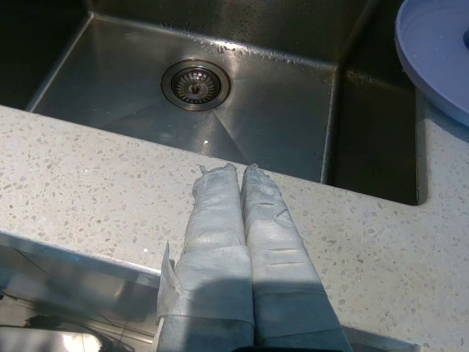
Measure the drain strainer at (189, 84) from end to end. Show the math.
Real span: about 12.0 cm
Endpoints: (161, 84), (230, 84)
Span in the image = 230 - 161 = 69 px
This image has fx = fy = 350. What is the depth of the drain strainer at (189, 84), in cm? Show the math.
Depth = focal length * real span / span in the image = 350 * 12.0 / 69 = 60.9 cm
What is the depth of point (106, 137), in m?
0.272
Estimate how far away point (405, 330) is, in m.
0.223
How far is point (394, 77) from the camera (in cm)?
39.9
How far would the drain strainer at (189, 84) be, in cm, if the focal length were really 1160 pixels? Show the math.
Depth = focal length * real span / span in the image = 1160 * 12.0 / 69 = 201.7 cm
